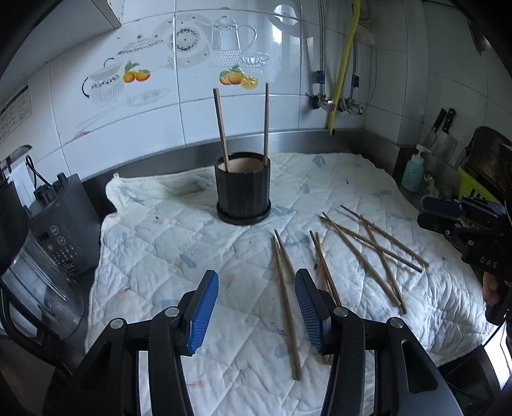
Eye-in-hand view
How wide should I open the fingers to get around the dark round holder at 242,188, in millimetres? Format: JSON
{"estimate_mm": 96}
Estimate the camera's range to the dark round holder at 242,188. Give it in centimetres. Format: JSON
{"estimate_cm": 33.5}
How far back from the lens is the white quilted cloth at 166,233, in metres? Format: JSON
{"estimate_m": 0.361}
